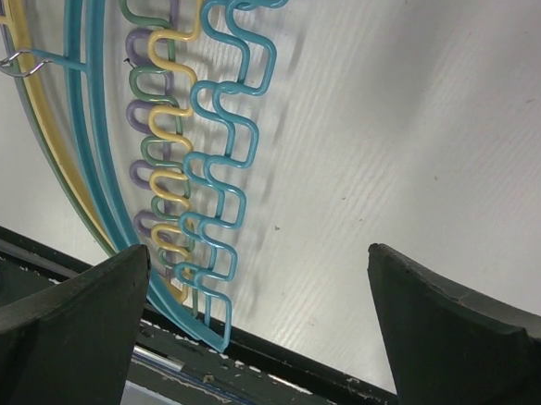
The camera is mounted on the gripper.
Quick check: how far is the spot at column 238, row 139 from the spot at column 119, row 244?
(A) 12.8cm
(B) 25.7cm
A
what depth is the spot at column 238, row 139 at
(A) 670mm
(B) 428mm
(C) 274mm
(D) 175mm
C
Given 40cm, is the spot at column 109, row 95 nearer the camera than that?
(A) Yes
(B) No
A
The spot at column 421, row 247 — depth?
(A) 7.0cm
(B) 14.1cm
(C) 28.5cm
C
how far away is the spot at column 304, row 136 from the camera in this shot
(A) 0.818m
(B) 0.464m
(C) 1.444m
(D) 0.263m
D
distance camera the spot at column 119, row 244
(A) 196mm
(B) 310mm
B
